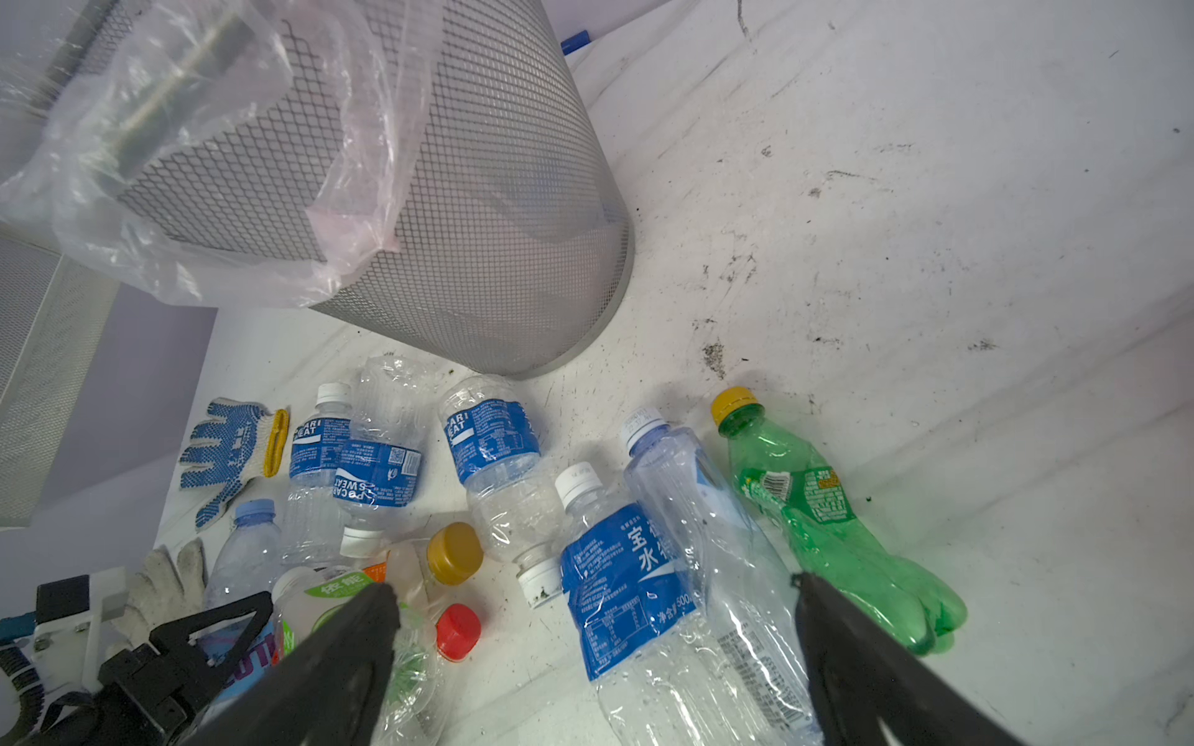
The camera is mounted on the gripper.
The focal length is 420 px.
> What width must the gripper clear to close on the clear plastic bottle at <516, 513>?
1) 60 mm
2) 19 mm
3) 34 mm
1) 60 mm
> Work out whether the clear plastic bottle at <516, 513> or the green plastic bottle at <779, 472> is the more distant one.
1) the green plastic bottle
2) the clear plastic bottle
2) the clear plastic bottle
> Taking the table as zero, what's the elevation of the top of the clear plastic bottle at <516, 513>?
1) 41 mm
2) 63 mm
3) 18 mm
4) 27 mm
2) 63 mm
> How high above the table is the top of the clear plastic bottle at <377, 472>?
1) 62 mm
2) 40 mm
1) 62 mm
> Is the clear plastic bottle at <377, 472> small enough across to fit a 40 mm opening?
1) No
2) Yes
1) No
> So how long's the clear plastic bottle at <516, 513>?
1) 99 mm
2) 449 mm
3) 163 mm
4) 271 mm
3) 163 mm
